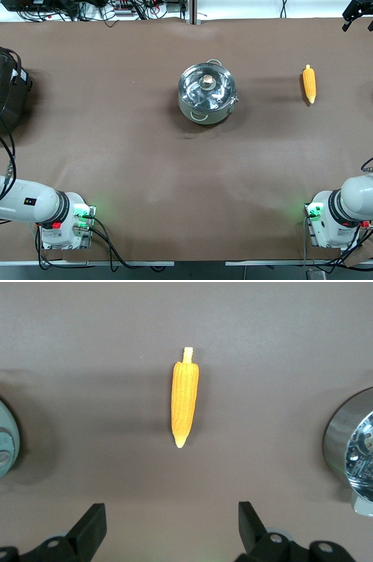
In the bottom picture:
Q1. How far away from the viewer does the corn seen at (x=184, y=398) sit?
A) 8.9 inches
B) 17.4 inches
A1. B)

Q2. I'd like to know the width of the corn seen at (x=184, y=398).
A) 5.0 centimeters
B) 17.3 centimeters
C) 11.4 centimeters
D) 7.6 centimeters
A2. A)

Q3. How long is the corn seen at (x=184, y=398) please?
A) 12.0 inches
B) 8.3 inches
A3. B)

